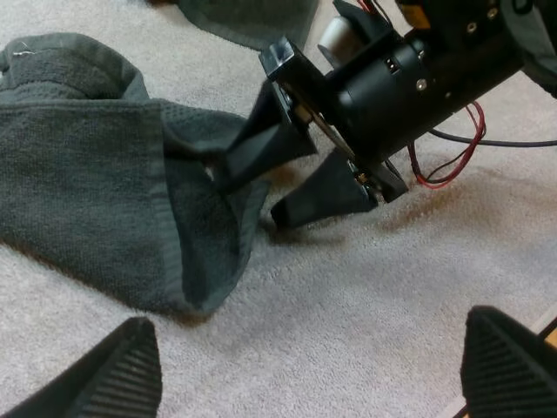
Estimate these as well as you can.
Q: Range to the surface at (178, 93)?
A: around 18.6in
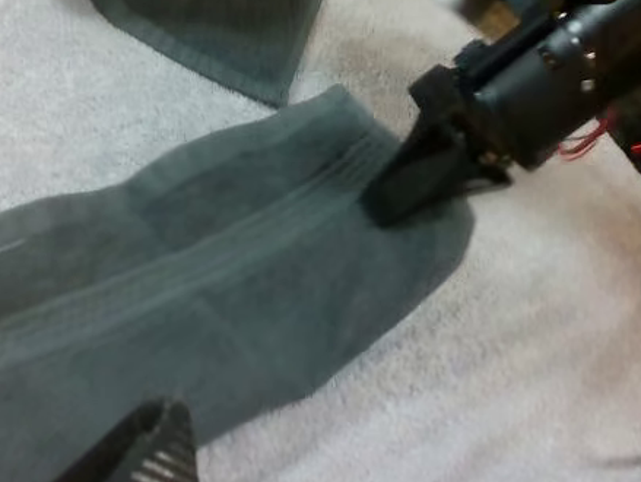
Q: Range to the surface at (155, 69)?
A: around 20.2in
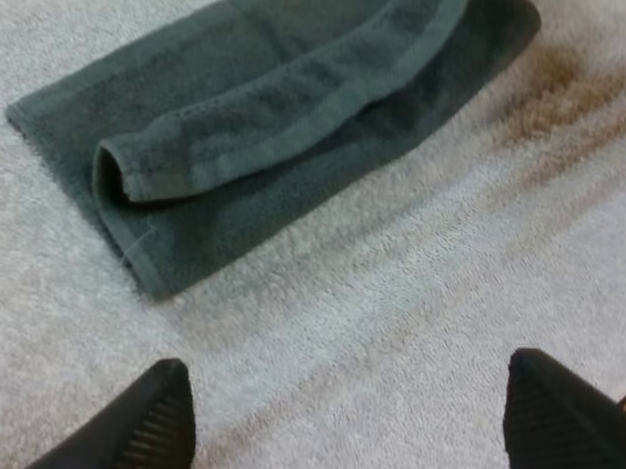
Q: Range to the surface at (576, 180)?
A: around 15.0in
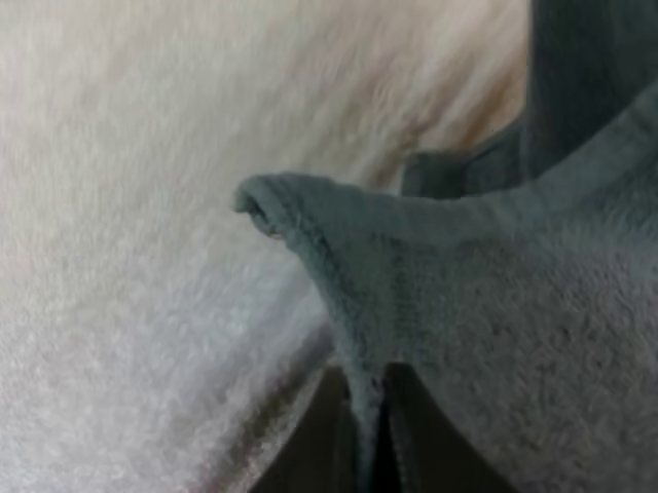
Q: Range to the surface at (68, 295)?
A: around 12.5in
